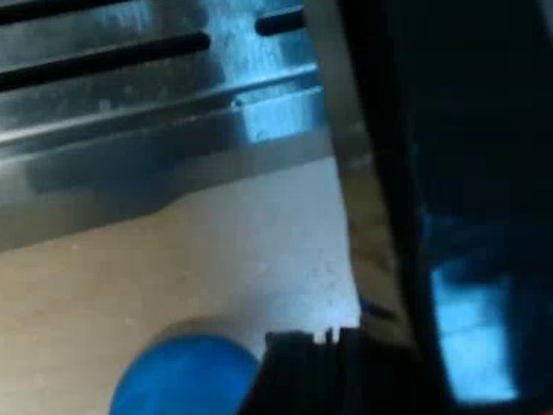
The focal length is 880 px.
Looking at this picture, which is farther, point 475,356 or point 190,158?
point 190,158

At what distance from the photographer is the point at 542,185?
0.085m

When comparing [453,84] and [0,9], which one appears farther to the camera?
[0,9]

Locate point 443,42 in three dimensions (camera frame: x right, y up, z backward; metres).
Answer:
(0.017, 0.016, -0.087)

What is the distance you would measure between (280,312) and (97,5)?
0.113m

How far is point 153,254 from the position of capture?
0.275m

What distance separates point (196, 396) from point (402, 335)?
0.166m

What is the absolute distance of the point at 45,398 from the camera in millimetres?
267

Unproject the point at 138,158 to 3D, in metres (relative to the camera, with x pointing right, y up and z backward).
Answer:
(-0.035, 0.012, -0.224)

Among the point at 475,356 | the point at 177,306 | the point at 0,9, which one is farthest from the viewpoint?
the point at 177,306

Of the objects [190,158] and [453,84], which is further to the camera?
[190,158]

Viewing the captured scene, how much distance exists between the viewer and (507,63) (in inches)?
3.41

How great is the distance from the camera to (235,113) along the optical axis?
0.226 metres

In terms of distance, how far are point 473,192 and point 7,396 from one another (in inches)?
8.37

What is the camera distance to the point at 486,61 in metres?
0.087

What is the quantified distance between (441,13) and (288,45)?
0.469ft

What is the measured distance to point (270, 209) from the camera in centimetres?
28.3

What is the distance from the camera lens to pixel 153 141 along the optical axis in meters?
0.223

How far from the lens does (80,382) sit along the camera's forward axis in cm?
26.9

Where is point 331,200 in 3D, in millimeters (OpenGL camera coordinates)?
(18, 2, -287)

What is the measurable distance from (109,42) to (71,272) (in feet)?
0.266

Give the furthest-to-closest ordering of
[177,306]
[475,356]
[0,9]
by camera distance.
[177,306] → [0,9] → [475,356]

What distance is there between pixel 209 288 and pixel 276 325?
0.025m
